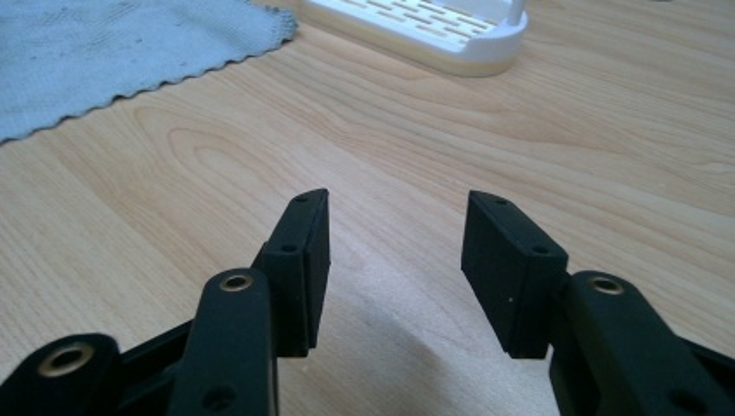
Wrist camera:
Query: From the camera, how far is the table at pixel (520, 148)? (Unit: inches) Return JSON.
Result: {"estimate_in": 7}
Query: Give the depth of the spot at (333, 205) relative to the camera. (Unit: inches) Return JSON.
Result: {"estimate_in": 6}
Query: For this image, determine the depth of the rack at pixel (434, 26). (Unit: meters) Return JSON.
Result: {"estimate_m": 0.25}
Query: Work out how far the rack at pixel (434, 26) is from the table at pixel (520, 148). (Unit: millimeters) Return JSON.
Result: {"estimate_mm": 110}
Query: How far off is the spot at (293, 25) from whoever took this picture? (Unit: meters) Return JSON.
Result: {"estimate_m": 0.26}
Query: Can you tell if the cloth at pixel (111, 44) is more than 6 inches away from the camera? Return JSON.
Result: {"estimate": true}
